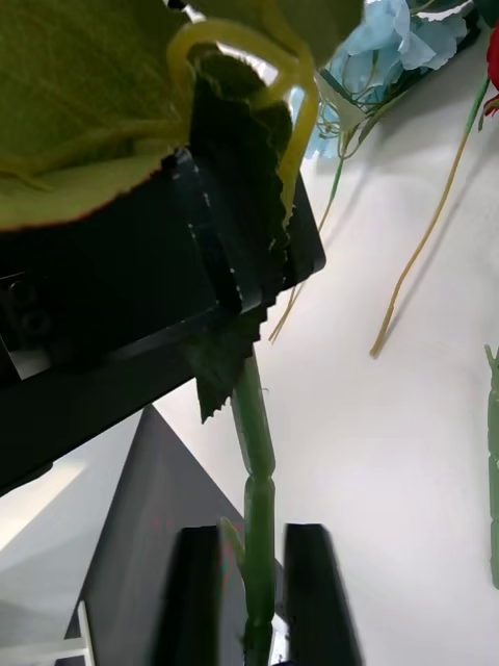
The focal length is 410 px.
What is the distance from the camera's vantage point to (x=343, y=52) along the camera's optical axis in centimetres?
29.3

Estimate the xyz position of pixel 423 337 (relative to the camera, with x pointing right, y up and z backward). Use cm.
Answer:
(11.7, -0.2, -26.7)

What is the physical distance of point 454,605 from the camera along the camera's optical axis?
212 millimetres

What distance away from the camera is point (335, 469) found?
0.984ft

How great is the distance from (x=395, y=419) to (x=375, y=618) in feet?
0.40

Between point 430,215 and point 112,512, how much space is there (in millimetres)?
2729

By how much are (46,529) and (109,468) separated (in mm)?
483

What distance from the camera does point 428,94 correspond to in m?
0.32

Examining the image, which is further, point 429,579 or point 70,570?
point 70,570

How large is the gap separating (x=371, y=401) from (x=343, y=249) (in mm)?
137

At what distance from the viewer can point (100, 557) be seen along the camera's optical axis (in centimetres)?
254.1

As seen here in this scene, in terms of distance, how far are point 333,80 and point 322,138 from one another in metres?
0.10

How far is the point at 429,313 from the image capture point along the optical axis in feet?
0.88

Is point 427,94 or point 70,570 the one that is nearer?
point 427,94

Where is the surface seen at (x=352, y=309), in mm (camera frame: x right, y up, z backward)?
(86, 20, -325)

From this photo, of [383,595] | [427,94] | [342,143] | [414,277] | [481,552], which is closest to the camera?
[481,552]

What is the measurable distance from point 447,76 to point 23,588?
10.011 feet

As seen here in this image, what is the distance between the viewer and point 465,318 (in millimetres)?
246

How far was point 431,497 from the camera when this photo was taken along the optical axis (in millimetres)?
236

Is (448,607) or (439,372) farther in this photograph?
(439,372)

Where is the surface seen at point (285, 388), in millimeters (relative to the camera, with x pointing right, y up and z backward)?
(37, -49, -371)

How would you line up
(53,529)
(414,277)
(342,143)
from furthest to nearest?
(53,529) → (342,143) → (414,277)

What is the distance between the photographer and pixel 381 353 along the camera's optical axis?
292 millimetres
